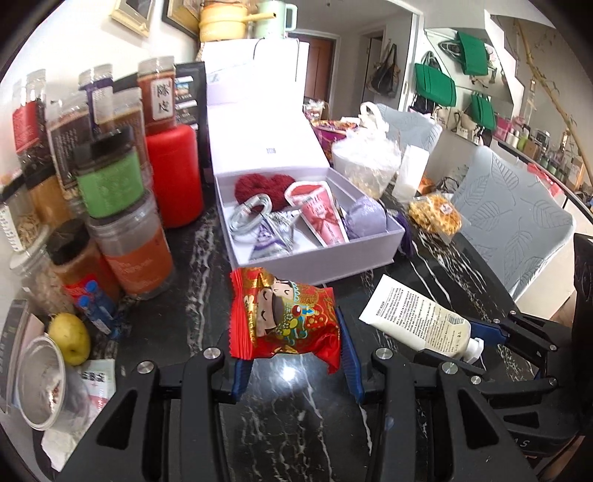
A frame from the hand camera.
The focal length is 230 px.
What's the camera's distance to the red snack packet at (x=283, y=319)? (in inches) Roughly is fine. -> 4
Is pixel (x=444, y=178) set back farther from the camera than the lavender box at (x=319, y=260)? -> Yes.
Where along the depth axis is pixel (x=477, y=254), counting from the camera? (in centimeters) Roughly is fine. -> 36
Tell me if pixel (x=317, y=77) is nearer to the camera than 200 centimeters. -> No.
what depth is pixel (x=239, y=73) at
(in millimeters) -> 497
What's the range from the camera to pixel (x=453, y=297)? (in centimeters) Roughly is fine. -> 27
